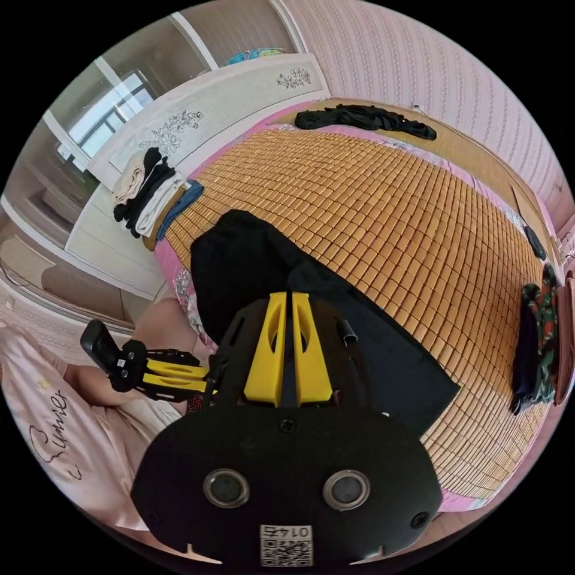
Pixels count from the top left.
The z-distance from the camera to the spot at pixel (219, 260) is 37.7cm.
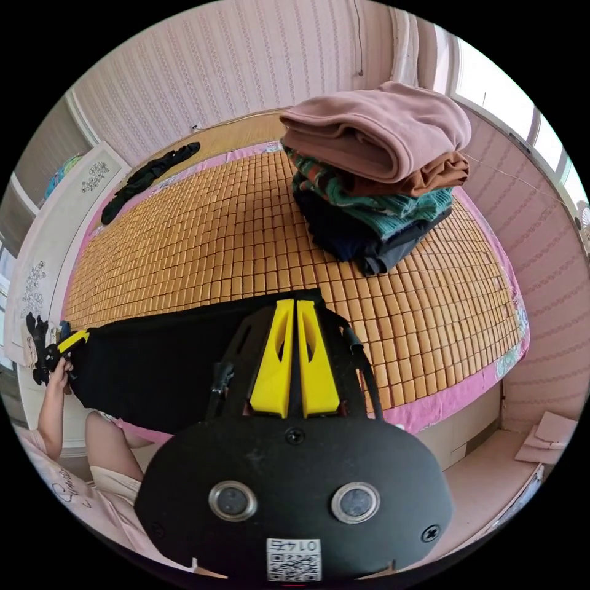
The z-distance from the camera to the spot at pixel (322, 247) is 33.9cm.
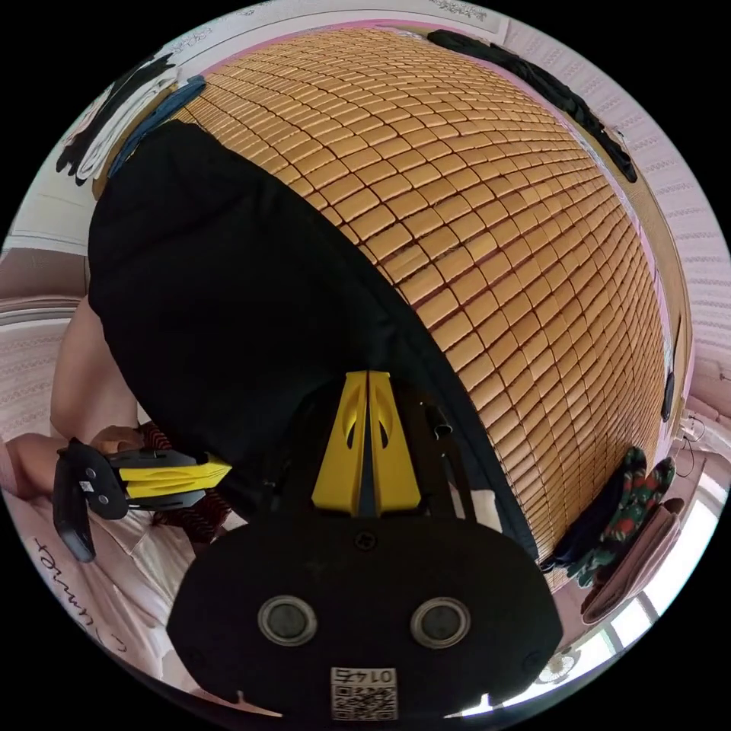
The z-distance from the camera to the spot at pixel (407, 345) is 17.0cm.
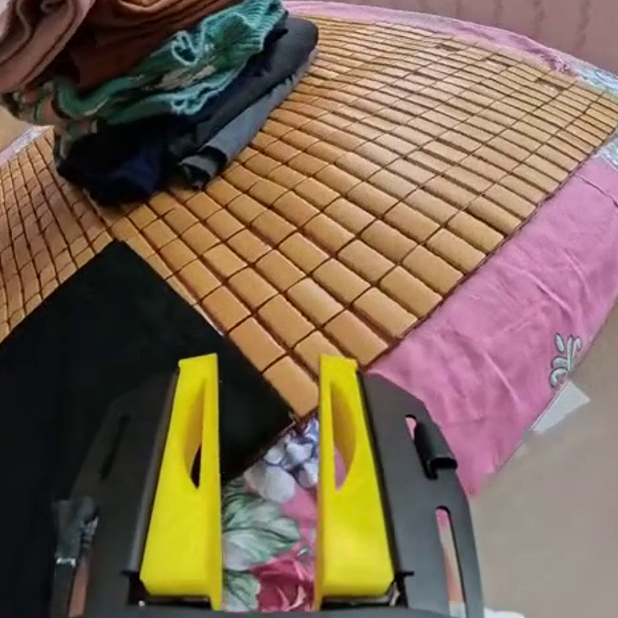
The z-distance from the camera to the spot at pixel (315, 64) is 48.9cm.
